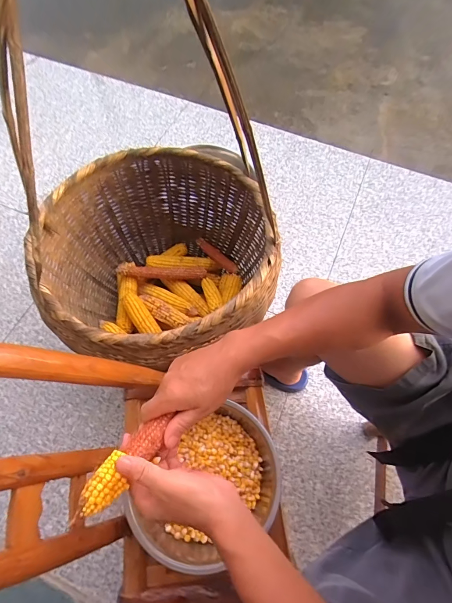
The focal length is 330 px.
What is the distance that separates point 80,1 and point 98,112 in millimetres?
393

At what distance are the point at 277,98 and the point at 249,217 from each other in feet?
3.433

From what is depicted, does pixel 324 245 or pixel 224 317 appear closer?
pixel 224 317

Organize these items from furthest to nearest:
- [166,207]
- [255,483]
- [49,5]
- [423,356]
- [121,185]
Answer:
[49,5]
[166,207]
[121,185]
[255,483]
[423,356]

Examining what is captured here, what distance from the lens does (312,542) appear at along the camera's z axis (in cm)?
73.4

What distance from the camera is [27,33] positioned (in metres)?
1.384

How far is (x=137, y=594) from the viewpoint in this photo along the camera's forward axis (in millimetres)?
461

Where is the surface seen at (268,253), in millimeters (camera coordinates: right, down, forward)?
(84, -93, 646)

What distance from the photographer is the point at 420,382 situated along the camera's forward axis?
44.2 cm

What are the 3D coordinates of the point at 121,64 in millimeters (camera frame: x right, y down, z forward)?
(-498, -1120, 1582)

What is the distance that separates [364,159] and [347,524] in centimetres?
124.0

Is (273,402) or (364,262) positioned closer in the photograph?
(273,402)

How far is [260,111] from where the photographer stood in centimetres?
155.2

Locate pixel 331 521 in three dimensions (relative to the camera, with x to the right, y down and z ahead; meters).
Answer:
(0.246, 0.517, 0.754)

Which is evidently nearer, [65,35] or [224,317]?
[224,317]

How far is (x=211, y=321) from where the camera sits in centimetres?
57.6

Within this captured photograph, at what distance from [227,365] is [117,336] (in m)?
0.250

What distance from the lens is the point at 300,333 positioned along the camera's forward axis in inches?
15.80

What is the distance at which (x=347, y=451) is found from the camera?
0.825 metres

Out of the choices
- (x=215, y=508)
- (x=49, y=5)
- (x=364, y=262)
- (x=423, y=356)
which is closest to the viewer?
(x=215, y=508)

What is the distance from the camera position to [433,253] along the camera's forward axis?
110.7 centimetres

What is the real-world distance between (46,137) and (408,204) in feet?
4.654

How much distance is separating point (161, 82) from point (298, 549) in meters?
2.054
